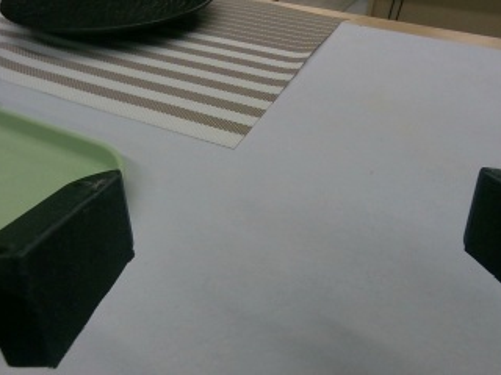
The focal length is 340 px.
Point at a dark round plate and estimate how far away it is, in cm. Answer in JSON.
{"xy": [74, 16], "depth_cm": 34.1}
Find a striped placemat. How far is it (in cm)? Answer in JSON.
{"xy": [191, 77], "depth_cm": 27.2}
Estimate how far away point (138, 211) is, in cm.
17.3
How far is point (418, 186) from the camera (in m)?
0.19
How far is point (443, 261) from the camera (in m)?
0.15
